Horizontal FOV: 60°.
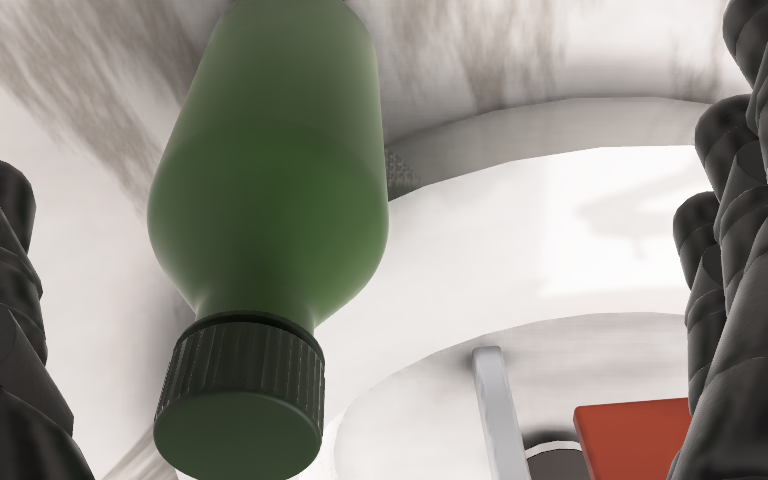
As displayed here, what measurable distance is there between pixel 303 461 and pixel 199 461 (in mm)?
21

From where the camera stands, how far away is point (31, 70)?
0.892 feet

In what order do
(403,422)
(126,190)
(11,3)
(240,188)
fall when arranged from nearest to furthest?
(240,188), (11,3), (126,190), (403,422)

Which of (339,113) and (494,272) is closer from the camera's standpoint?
(339,113)

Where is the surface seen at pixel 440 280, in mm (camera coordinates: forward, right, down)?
(273, 23, 17)

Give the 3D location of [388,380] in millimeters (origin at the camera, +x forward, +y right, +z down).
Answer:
(354, 2, 74)

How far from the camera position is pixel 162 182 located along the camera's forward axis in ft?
0.563

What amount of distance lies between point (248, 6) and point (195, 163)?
95mm

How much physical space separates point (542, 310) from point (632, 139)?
0.256 feet

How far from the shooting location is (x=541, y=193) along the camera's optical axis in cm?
26.0

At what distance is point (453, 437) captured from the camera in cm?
38.9

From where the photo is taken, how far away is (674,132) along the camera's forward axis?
264 millimetres

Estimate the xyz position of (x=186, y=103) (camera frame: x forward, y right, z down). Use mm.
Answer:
(200, -59, -41)

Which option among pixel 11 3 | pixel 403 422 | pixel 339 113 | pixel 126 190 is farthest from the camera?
pixel 403 422

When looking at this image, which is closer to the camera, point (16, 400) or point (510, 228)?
point (16, 400)

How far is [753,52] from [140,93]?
0.786 ft

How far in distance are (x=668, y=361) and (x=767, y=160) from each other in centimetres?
29.4

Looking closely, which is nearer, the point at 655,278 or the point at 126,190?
the point at 655,278

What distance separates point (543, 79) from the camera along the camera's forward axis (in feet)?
0.930

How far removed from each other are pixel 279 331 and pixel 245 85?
79 millimetres

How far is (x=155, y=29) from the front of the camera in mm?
263

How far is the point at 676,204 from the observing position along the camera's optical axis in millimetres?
261

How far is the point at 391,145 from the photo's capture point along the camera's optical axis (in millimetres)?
301
